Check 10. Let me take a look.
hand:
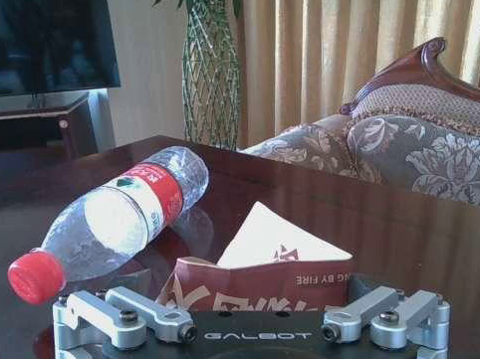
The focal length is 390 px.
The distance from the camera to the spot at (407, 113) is 1.3 m.
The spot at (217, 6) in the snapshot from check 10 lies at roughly 1.8 m from the camera.
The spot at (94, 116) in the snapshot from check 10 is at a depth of 2.6 m.
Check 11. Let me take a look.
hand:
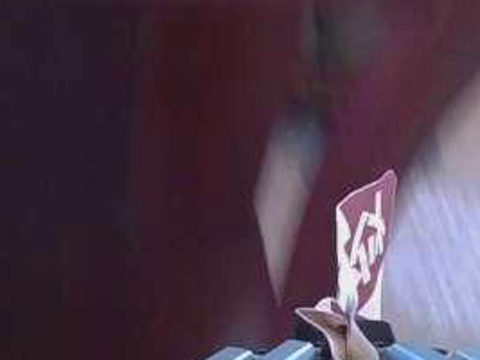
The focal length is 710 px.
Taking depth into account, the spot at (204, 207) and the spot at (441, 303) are 0.4 m apart.
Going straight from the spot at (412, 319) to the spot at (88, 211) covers 0.5 m.
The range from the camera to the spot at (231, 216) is 1.0 m.
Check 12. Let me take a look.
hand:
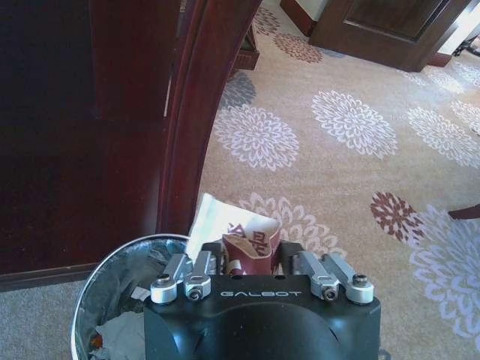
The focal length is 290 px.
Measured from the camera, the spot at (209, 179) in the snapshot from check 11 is 0.9 m away.
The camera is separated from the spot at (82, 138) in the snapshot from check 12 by 0.7 m.
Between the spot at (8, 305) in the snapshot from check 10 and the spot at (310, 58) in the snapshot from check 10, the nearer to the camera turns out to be the spot at (8, 305) in the snapshot from check 10.
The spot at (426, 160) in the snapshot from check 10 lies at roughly 1.2 m from the camera.
